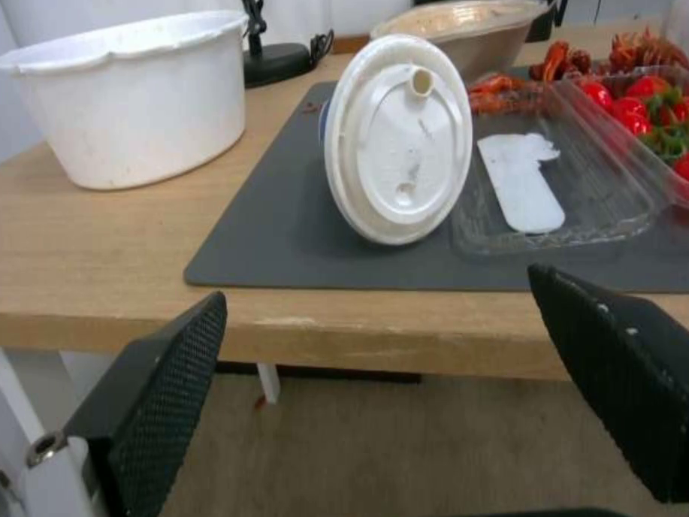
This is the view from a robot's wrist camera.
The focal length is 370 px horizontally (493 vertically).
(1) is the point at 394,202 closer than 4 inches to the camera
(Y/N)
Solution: N.
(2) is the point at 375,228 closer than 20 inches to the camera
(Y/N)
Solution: Y.
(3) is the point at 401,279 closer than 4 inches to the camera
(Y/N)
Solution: N.
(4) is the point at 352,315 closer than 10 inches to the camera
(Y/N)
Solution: Y.
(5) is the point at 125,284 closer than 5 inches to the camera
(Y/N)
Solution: N.
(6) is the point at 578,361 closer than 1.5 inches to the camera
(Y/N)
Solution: N.
